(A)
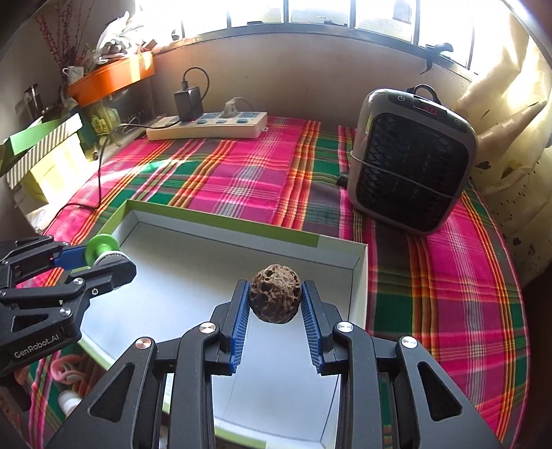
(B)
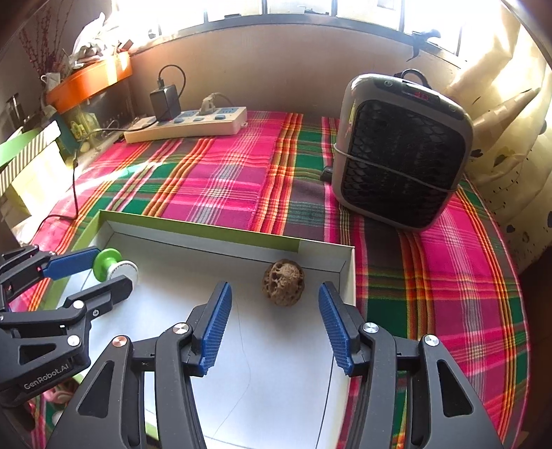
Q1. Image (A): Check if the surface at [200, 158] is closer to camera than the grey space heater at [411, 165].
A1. Nope

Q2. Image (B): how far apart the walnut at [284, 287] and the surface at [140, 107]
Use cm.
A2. Straight line: 64.3 cm.

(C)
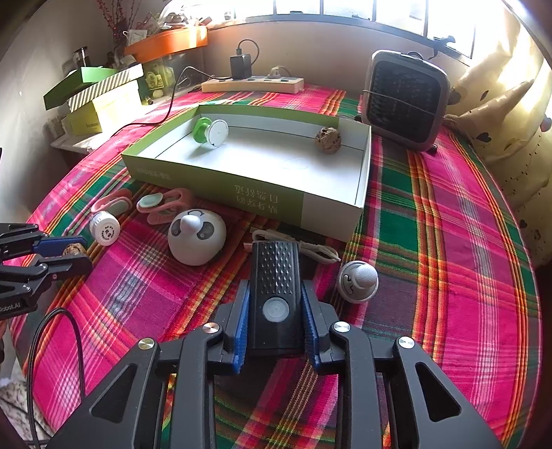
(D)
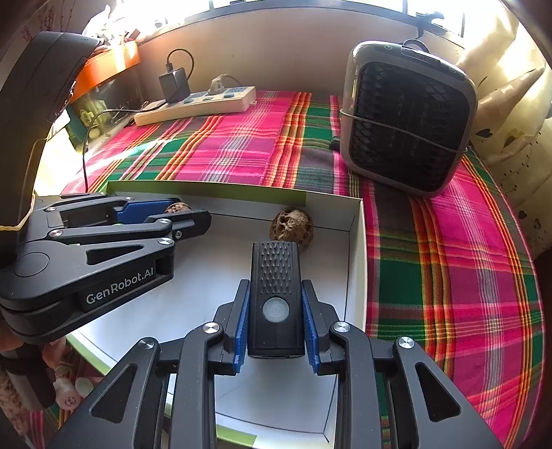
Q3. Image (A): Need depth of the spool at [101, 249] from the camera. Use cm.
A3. Roughly 12.5 cm.

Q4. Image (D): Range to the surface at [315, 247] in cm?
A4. The depth is 15.3 cm.

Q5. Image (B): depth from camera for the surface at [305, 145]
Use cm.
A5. The surface at [305, 145] sits about 30.3 cm away.

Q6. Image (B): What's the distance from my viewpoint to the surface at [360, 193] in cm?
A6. About 18.1 cm.

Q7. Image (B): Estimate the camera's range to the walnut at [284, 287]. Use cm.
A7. 13.1 cm from the camera.

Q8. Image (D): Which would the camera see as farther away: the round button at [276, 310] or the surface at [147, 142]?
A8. the surface at [147, 142]

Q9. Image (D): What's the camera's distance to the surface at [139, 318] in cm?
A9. 12.4 cm or so.

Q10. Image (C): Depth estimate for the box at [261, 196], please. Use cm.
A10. The camera is 15.1 cm from the box at [261, 196].

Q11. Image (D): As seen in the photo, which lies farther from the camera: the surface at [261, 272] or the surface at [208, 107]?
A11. I'd go with the surface at [208, 107].

